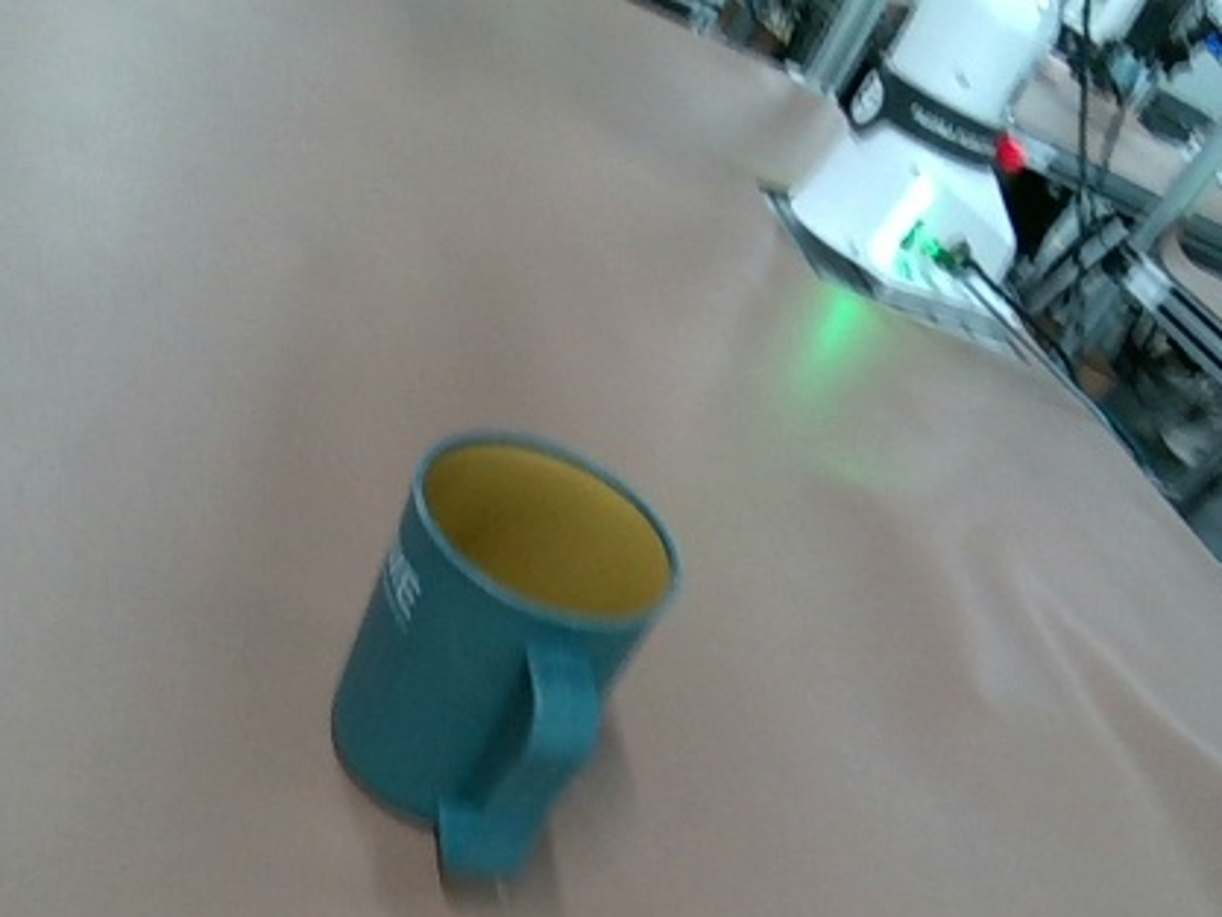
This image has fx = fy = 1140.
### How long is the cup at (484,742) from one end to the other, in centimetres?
It measures roughly 11.9 centimetres.

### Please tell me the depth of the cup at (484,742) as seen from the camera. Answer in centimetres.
Somewhere near 31.6 centimetres.

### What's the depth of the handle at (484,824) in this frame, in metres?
It's about 0.313 metres away.

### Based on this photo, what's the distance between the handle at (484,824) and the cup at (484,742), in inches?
Approximately 0.9 inches.

